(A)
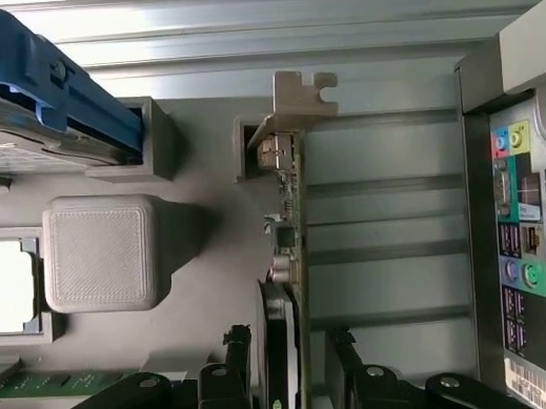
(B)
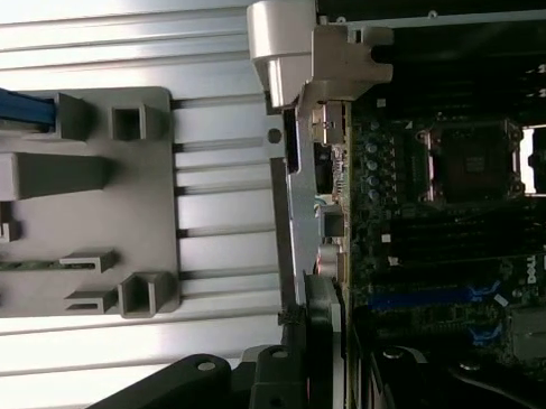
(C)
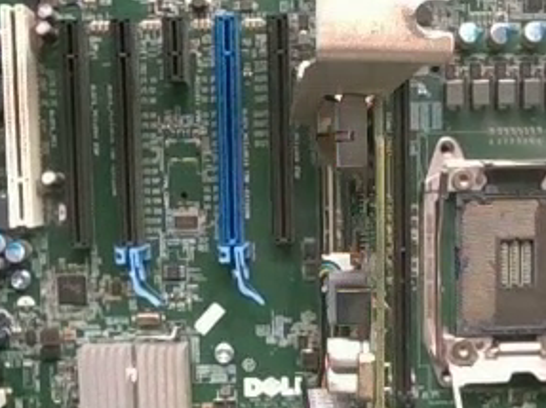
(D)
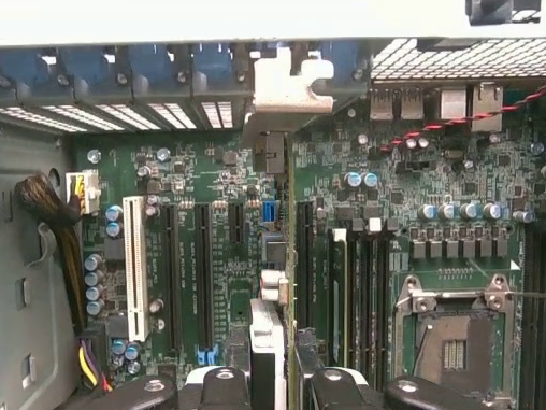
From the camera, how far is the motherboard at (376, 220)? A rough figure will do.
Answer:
10 in
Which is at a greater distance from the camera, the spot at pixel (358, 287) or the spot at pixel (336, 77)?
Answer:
the spot at pixel (358, 287)
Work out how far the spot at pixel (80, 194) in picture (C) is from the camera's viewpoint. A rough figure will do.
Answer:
12 in
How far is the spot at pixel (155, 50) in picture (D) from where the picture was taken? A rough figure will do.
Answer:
5 in
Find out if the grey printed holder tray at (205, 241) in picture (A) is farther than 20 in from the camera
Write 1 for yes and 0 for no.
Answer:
0
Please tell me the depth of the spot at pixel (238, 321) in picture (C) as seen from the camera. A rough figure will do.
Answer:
12 in
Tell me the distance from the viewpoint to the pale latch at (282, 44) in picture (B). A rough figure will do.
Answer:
9 in
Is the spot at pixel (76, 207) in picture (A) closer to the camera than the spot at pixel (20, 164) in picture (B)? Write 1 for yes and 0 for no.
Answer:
1
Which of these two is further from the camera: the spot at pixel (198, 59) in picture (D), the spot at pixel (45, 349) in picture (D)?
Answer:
the spot at pixel (45, 349) in picture (D)
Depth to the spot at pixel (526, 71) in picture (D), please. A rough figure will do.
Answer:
9 in
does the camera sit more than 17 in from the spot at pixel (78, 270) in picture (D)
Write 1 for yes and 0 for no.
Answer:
0
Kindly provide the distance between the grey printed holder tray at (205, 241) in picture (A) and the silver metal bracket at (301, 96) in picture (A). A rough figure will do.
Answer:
5 in
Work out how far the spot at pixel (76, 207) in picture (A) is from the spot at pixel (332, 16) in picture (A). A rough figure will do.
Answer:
8 in
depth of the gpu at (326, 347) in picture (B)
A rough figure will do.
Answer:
5 in
